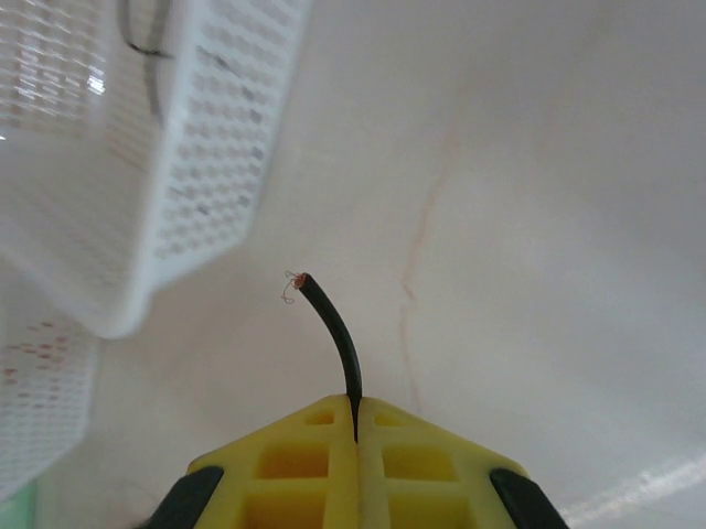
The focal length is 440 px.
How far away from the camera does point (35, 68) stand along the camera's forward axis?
0.328m

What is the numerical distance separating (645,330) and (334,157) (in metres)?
0.180

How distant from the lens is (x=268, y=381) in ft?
1.009

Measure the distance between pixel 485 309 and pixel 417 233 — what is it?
0.054m

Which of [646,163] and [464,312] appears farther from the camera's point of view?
[464,312]

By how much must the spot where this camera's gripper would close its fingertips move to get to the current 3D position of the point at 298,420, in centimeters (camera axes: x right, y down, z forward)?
(-1.1, -0.5, -1.4)

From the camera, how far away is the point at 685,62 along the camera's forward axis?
0.554 feet

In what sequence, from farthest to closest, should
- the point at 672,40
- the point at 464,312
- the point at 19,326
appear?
1. the point at 19,326
2. the point at 464,312
3. the point at 672,40

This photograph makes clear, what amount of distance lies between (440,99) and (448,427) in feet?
0.576

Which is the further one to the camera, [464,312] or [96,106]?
[96,106]

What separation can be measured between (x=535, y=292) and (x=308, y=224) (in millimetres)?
139

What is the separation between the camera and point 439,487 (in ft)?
0.195

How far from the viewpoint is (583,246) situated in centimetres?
19.5

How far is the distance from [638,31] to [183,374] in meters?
0.366

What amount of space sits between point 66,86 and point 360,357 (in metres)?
0.318

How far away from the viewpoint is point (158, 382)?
37.9 cm

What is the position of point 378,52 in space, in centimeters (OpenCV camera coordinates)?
(1.5, -11.6, 23.5)

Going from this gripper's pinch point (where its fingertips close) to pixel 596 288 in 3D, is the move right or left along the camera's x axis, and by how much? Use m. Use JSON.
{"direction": "right", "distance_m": 0.109}

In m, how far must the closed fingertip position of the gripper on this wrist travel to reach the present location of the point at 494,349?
0.146

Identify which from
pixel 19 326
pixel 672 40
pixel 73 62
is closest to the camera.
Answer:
pixel 672 40

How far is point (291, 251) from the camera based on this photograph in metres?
0.283

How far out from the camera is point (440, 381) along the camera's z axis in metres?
0.238

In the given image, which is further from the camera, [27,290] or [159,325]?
[159,325]

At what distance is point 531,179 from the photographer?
20.3cm

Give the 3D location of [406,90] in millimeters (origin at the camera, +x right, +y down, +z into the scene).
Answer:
(30, -92, 230)

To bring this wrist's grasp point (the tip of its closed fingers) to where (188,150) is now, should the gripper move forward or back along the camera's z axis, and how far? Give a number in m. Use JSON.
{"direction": "forward", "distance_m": 0.096}

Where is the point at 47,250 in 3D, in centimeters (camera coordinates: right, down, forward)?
(-18.2, -0.8, 25.8)
